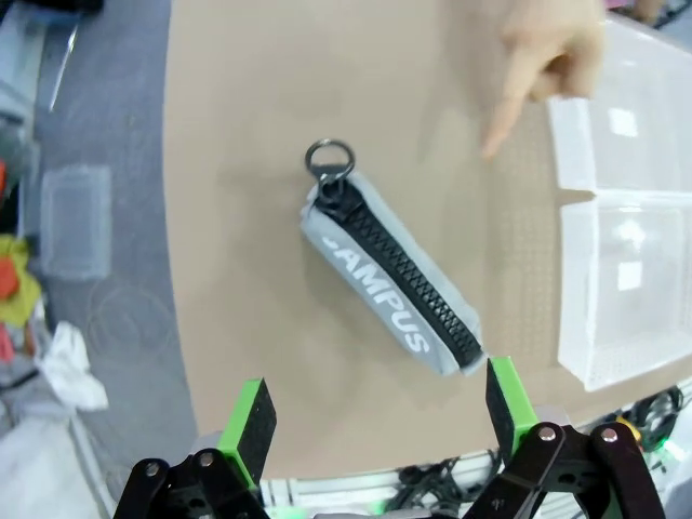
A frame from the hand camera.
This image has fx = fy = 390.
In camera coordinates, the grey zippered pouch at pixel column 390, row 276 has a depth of 302 millimeters.
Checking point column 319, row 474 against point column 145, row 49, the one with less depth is point column 319, row 474.
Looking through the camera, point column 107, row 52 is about 1110 millimeters away.
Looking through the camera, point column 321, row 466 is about 418 millimeters away.
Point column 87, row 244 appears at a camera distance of 1184 millimeters.
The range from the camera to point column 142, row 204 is 1201 millimeters.
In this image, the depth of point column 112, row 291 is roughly 1219 millimeters.
